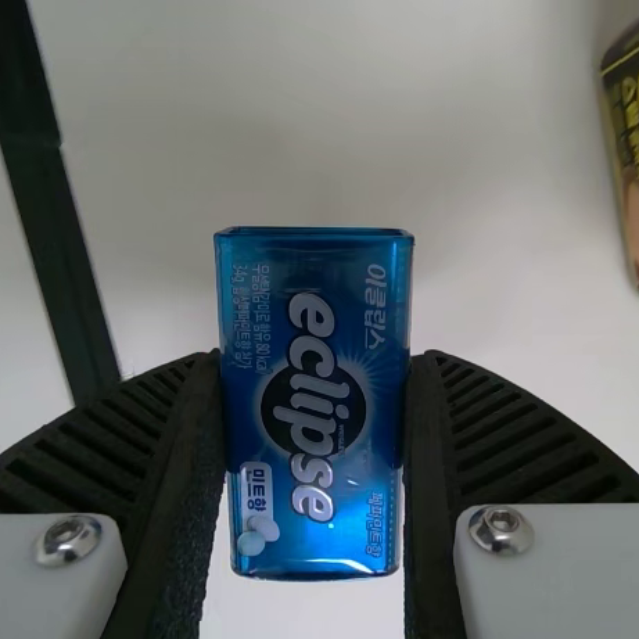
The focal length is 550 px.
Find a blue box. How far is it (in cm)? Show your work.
Pixel: (313, 298)
Opposite edges: (313, 229), (313, 578)
Apparent size = 578 - 229 = 349 px
Actual size ≈ 7.1 cm
Depth = focal length · actual size / apparent size = 550 · 7.1 / 349 = 11.2 cm
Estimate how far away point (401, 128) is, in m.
0.177
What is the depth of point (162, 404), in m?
0.101
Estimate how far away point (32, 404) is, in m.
0.181
